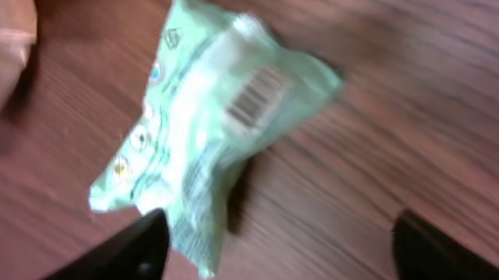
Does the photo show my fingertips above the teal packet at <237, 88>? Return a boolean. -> false
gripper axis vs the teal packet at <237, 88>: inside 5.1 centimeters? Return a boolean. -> true
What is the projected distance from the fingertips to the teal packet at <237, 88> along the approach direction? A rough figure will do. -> 5 centimeters
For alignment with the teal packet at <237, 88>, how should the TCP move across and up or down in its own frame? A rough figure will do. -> left by 2 centimeters and up by 3 centimeters
